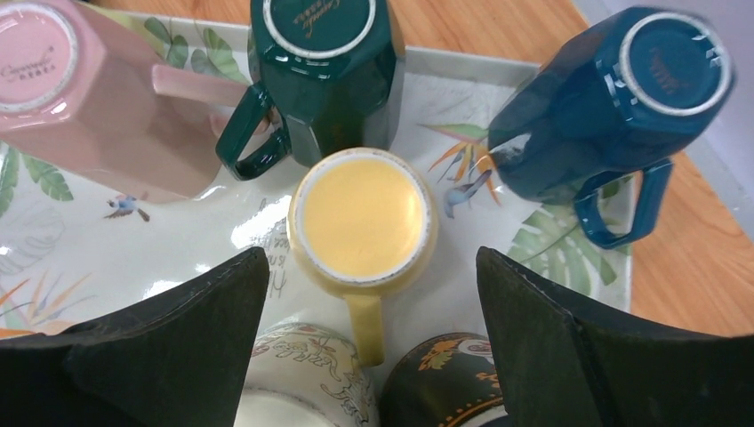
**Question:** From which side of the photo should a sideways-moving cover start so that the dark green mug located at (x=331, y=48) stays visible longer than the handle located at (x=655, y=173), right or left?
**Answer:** Right.

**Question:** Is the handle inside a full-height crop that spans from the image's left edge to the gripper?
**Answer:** No.

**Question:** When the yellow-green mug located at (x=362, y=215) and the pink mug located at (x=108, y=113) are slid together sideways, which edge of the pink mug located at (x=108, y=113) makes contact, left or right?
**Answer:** Right.

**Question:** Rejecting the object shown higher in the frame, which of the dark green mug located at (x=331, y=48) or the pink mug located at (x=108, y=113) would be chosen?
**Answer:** The pink mug.

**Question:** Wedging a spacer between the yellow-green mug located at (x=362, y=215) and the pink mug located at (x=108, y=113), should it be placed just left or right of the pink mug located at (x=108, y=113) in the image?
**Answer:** Right.

